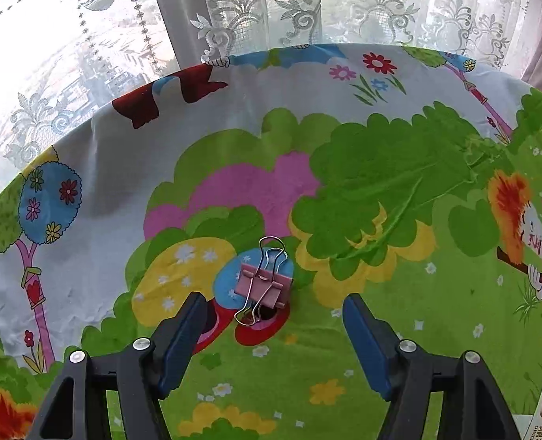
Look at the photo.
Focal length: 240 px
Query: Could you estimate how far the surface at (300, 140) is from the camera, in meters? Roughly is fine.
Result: around 0.19 meters
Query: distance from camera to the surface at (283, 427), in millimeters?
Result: around 106 millimeters
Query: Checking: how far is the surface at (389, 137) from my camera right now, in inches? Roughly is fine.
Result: around 8 inches
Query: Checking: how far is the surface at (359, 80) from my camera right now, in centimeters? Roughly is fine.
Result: around 21 centimeters
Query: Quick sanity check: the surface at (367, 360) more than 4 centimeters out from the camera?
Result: yep
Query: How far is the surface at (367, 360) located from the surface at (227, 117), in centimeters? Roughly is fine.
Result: around 20 centimeters
